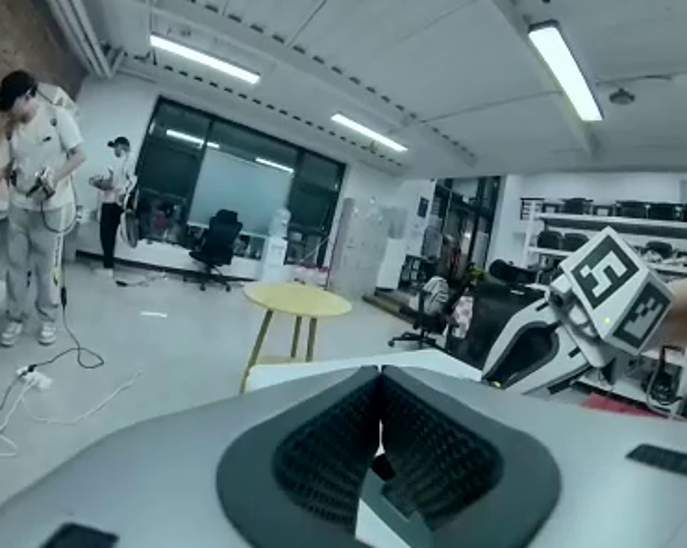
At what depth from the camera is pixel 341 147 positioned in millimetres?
4787

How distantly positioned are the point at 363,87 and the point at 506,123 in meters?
1.816

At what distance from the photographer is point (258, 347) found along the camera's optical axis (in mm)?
1550

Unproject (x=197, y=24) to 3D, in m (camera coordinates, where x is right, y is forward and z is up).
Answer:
(-1.472, 1.883, 2.249)

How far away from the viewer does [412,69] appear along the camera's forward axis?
2291 millimetres

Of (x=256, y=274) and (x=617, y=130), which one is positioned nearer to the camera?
(x=617, y=130)

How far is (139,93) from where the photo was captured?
3.275 m

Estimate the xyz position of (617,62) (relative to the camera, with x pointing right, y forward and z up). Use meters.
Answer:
(2.112, 1.159, 1.577)

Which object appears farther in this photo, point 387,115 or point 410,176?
point 410,176

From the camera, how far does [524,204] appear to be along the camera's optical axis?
4738 millimetres

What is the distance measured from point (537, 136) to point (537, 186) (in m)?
2.522

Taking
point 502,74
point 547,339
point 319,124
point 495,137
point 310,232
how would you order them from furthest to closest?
point 310,232, point 319,124, point 495,137, point 502,74, point 547,339

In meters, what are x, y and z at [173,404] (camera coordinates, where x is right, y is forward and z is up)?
(-1.003, 1.518, -0.788)

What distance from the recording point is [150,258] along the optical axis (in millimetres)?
3872

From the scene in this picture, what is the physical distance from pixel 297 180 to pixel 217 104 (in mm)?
1861

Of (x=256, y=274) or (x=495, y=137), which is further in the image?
(x=256, y=274)

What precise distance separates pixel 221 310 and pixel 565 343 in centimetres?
348.0

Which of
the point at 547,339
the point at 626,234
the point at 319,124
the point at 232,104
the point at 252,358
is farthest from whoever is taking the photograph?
the point at 319,124

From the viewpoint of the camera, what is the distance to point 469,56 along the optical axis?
1840mm

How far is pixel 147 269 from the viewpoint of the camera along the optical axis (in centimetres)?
387.4

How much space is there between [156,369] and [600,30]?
3920 mm

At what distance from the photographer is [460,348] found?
193.4cm

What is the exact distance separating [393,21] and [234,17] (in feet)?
5.191
